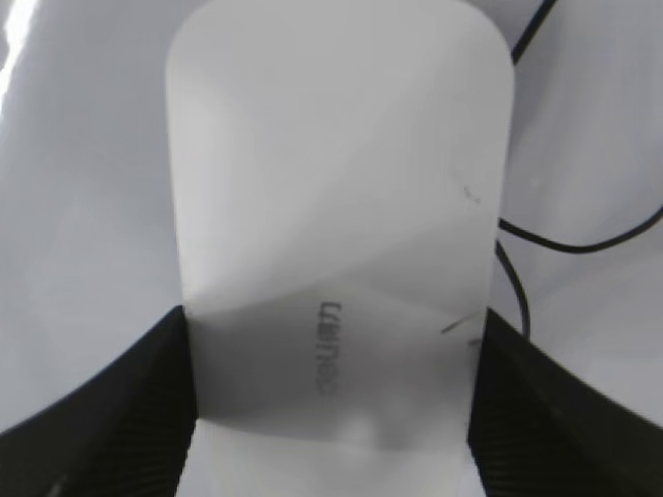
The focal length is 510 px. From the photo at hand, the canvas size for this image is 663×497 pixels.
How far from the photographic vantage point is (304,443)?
0.382 feet

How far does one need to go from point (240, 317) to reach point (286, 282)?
0.01 metres

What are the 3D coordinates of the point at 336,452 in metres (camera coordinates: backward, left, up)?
(-0.117, -0.001, -0.051)

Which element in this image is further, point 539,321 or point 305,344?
point 539,321

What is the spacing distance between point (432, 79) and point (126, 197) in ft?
0.33

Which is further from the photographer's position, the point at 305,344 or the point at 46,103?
the point at 46,103

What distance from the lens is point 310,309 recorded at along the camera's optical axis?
4.01 inches

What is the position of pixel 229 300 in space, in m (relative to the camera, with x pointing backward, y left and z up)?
(-0.103, 0.021, -0.015)

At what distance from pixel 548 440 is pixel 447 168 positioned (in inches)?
1.82

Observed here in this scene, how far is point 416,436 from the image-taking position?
0.11 m

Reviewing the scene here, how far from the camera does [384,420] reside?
11.2 cm

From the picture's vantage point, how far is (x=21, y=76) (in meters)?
0.14

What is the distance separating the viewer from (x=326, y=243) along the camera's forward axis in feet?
0.32

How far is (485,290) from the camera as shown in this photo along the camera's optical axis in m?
0.10

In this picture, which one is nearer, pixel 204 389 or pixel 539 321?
pixel 204 389

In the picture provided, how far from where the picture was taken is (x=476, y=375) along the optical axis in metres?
0.10

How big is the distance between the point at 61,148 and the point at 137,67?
1.34 inches
